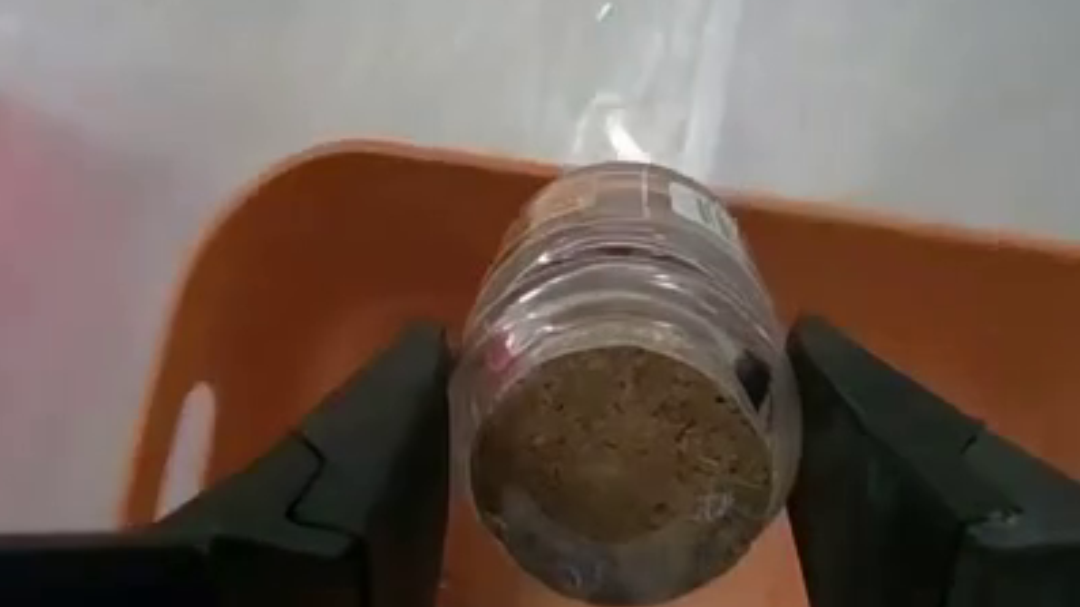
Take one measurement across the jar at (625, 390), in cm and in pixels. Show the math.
True span ≈ 5.0 cm
Opposite edges: (625, 164), (625, 602)
Apparent span = 602 - 164 = 438 px
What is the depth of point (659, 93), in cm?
25.5
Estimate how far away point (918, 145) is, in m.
0.254
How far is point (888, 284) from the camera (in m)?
0.177
